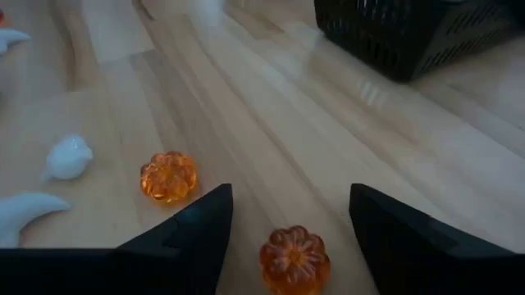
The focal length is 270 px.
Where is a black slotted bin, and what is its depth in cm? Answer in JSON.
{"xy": [405, 35], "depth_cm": 13.9}
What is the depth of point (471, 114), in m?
0.144
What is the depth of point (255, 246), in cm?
10.2
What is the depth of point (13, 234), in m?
0.102
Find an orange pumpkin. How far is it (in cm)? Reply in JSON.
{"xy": [294, 261], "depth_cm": 8.7}
